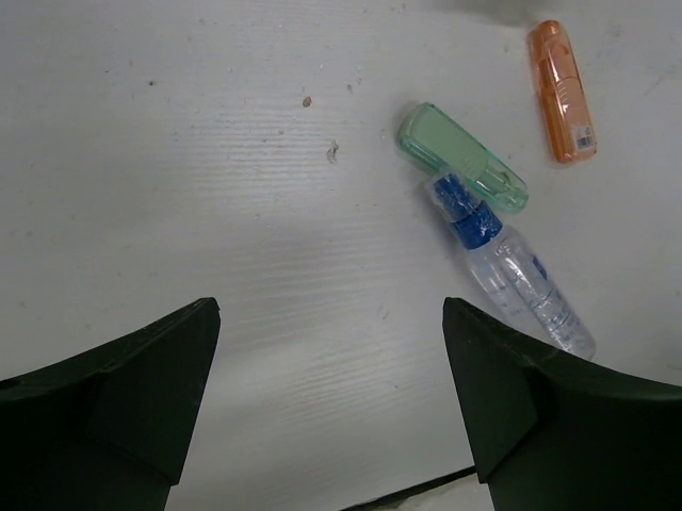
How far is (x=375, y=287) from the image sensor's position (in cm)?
21.7

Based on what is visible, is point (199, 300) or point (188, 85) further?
point (188, 85)

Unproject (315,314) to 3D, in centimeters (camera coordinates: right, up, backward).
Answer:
(-1.4, -2.6, -20.7)

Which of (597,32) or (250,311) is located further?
(597,32)

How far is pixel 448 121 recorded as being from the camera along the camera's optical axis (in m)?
0.220

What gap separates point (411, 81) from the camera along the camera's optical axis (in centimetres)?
22.5

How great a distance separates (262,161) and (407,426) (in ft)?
0.513

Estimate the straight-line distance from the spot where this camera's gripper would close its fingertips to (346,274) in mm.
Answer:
64

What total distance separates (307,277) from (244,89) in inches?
3.70

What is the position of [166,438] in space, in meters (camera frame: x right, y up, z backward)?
(-0.046, -0.046, -0.108)

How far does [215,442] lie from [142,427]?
0.352 ft

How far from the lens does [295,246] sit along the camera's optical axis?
20.4 centimetres

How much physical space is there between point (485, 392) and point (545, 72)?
220 millimetres

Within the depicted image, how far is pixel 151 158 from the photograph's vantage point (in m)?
0.183

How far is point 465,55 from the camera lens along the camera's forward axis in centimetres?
23.6

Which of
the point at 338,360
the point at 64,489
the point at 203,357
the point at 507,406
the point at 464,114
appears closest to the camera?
the point at 64,489

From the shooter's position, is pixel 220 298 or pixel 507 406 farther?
pixel 220 298

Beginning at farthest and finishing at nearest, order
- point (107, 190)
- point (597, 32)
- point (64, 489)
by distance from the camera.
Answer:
1. point (597, 32)
2. point (107, 190)
3. point (64, 489)

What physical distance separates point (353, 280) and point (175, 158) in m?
0.102

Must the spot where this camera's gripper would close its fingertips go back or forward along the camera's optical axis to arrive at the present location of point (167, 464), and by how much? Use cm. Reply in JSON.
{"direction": "back", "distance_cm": 4.1}

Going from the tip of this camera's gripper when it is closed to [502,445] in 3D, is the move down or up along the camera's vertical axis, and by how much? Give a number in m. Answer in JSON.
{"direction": "down", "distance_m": 0.026}

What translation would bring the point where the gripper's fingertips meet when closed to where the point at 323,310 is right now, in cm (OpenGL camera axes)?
(-0.4, -0.8, -5.9)

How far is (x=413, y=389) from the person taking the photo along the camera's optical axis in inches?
8.82

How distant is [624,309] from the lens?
0.274 m

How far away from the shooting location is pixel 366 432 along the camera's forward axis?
21.5cm

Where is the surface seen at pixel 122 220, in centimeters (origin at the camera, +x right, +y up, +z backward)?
(-9.6, 1.8, -17.9)

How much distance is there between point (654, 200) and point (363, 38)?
0.747 ft
